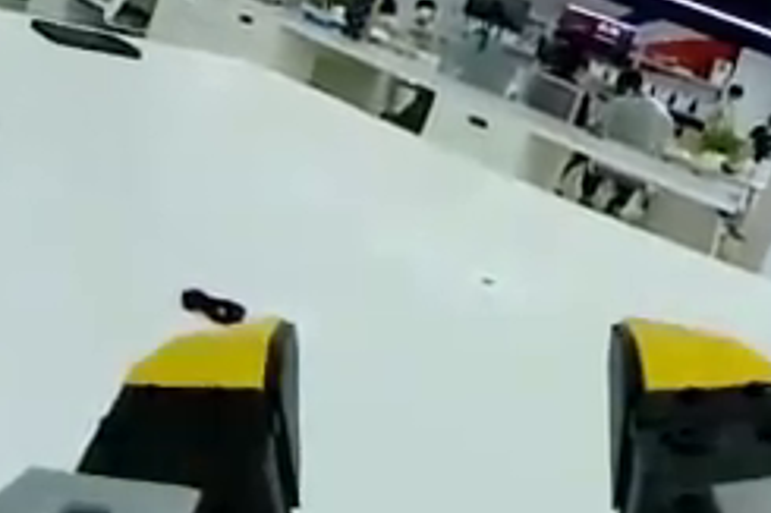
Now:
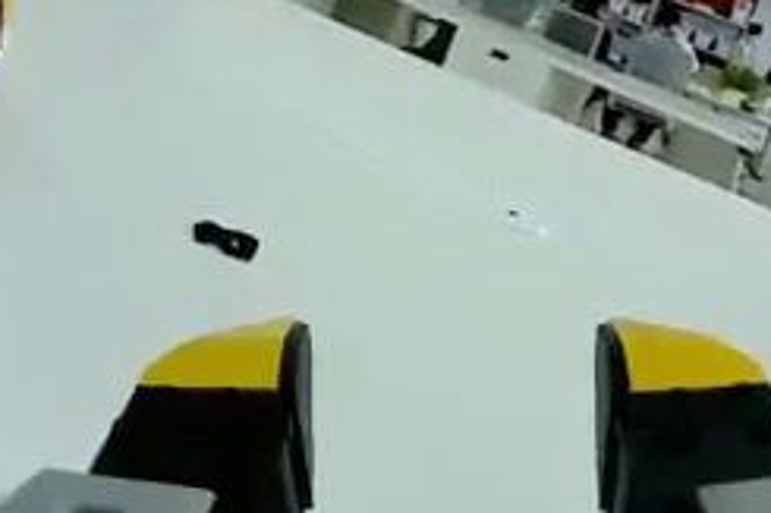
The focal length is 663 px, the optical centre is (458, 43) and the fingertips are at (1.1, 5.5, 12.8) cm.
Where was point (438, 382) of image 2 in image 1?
[420, 436]
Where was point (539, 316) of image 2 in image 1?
[522, 375]
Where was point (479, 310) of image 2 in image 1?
[458, 370]
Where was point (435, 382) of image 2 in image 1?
[417, 436]
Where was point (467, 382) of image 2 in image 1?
[448, 436]
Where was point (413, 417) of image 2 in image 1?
[397, 467]
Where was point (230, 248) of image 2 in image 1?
[218, 315]
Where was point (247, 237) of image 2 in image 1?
[233, 305]
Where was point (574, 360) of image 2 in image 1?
[571, 387]
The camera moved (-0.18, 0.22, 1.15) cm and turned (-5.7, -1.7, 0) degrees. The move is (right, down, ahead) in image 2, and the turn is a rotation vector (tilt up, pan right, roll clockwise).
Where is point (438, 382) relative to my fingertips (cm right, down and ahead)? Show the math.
Same point in image 1: (420, 436)
Lens distortion: too large to triangulate
Depth by eye: about 24.5 cm
Right of the camera: about -0.8 cm
Down from the camera: about 13.8 cm
From the fingertips = (right, down, depth) - fingertips = (-0.8, 13.8, 24.5) - (1.1, 5.5, 12.8) = (-1.9, 8.3, 11.7) cm
Would closing now pinch that exact spot? no
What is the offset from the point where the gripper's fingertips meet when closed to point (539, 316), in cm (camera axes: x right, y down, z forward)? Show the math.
Same point in image 1: (522, 375)
Lens distortion: too large to triangulate
Depth by eye: about 33.6 cm
Right of the camera: about 4.4 cm
Down from the camera: about 14.8 cm
From the fingertips = (right, down, depth) - fingertips = (4.4, 14.8, 33.6) - (1.1, 5.5, 12.8) = (3.3, 9.3, 20.8) cm
Would closing now pinch that exact spot? no
